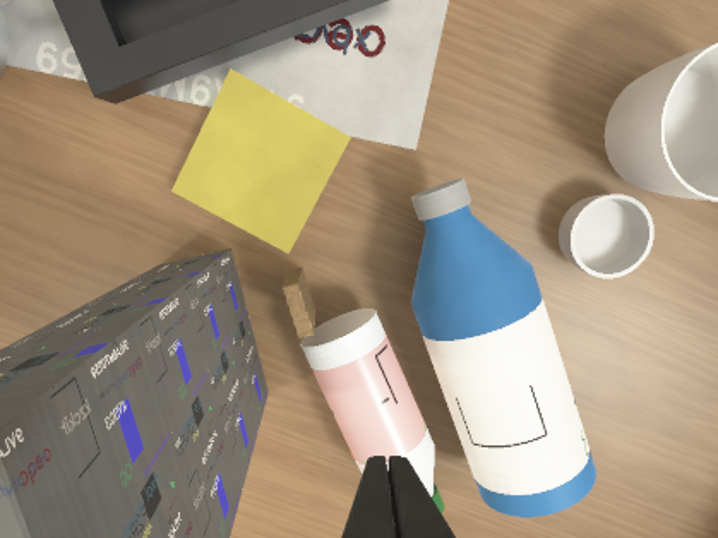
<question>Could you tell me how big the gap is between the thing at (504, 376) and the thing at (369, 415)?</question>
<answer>1.6 centimetres</answer>
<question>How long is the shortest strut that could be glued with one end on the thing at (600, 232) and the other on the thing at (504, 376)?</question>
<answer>3.0 centimetres</answer>
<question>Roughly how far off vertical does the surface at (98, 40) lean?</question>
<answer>90 deg</answer>
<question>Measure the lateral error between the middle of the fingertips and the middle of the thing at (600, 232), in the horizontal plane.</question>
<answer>15.6 centimetres</answer>
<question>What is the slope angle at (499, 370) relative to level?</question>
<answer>10 deg</answer>
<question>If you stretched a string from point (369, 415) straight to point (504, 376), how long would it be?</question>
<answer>7.8 centimetres</answer>
